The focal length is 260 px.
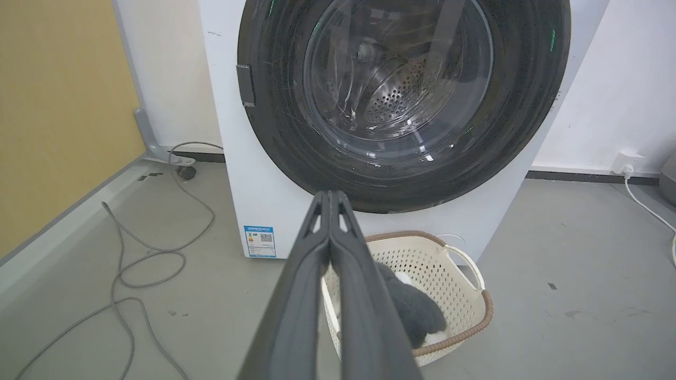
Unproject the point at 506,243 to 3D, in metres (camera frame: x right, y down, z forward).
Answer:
(0.529, 0.186, 0.793)

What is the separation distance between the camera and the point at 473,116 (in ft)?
1.47

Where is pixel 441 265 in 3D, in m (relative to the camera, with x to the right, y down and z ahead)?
(0.235, 0.182, 0.573)

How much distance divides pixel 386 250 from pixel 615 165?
4.099 ft

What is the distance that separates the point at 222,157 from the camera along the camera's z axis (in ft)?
3.61

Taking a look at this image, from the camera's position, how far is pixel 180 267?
0.67 metres

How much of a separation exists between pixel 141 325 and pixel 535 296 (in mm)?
932

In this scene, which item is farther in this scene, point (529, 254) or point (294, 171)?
point (529, 254)

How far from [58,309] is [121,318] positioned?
16.1 centimetres

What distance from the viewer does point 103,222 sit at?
787mm

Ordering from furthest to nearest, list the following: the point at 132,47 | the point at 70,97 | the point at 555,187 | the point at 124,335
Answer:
the point at 555,187, the point at 132,47, the point at 70,97, the point at 124,335

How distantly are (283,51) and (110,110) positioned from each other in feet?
2.62

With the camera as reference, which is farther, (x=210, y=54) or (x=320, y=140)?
(x=320, y=140)

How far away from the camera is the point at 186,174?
994 millimetres

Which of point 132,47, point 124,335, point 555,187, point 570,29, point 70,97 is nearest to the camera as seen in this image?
point 570,29

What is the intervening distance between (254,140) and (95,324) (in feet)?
1.76

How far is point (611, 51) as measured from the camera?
2.752 feet

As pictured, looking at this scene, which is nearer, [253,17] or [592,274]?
[253,17]

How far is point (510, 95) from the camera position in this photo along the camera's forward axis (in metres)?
0.40

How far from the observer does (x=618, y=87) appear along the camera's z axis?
91.0 cm

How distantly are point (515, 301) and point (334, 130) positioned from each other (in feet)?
2.02

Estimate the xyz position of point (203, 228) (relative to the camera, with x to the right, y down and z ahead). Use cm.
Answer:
(-40.7, 13.7, 78.9)

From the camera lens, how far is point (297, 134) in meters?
0.45
